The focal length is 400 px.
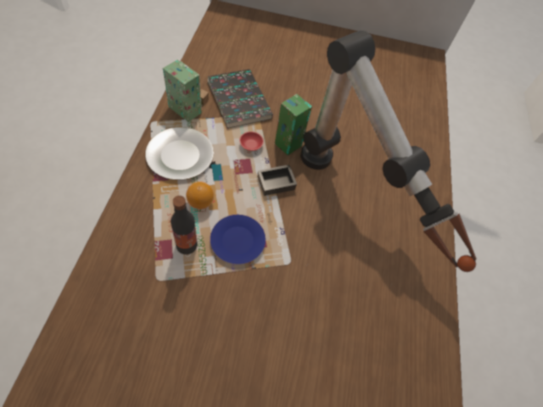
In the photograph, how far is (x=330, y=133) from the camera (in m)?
1.195

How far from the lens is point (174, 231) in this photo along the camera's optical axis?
1.009 metres

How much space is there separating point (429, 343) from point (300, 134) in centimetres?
70.8

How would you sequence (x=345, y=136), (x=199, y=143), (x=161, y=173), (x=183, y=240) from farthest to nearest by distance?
(x=345, y=136) > (x=199, y=143) > (x=161, y=173) > (x=183, y=240)

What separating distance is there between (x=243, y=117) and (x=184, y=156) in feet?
0.809

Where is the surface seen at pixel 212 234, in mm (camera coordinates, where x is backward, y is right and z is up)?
(-1132, -166, -87)

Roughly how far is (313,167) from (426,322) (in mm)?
563

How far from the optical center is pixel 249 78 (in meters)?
1.475

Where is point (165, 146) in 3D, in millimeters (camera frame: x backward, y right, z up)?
(-1295, -340, 184)

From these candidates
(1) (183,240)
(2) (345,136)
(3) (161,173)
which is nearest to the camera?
(1) (183,240)

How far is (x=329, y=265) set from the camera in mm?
1136

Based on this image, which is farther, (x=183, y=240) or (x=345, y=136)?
(x=345, y=136)

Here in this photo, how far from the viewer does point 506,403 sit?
73.52 inches

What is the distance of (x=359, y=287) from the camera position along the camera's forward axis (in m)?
1.111

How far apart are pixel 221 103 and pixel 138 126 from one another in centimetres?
131.3

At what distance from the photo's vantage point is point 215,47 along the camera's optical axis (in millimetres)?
1587

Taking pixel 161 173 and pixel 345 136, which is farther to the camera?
pixel 345 136

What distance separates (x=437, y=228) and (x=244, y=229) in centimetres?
59.3

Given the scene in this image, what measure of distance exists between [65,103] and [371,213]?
7.200 ft

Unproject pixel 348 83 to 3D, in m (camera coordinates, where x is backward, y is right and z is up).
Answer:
(-1.030, 0.197, 0.307)

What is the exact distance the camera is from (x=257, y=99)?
4.664 ft

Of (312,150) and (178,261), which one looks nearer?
(178,261)

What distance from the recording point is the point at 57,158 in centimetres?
233.6
